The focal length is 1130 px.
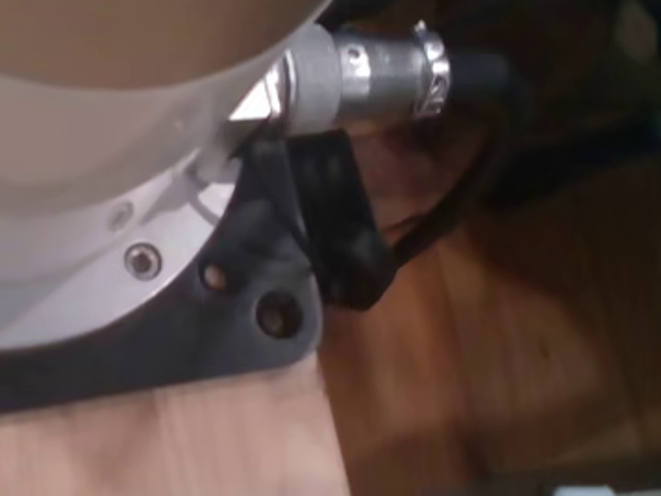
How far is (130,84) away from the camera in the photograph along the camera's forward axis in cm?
11.9

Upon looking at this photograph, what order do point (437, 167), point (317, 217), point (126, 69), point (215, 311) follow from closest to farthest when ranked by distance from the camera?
point (126, 69) < point (215, 311) < point (317, 217) < point (437, 167)

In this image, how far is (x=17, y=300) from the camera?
210mm

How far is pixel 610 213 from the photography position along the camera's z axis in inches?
55.96

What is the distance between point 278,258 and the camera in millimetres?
277

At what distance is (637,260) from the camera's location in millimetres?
1426

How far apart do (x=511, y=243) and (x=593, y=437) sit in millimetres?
237

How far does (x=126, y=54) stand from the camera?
11.2cm

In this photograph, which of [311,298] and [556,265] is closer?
[311,298]

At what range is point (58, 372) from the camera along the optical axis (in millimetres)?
232

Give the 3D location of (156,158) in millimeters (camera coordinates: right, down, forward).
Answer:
(-23, -12, 145)

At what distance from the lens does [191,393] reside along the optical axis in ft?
0.873

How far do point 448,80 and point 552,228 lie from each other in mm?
1133

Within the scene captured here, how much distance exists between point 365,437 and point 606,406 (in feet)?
1.023

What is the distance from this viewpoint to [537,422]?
4.257 feet

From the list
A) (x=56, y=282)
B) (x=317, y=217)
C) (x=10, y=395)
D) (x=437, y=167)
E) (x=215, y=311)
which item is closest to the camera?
(x=56, y=282)

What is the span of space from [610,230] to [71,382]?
49.11 inches

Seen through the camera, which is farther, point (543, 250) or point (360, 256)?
point (543, 250)

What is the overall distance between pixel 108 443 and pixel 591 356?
1.157 meters

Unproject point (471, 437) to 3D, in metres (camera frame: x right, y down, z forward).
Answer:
(0.152, 0.206, 1.258)

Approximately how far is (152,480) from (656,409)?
1.208m

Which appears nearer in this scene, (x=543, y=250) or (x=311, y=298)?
(x=311, y=298)

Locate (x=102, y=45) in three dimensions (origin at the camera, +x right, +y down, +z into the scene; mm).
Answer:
(-23, -20, 110)
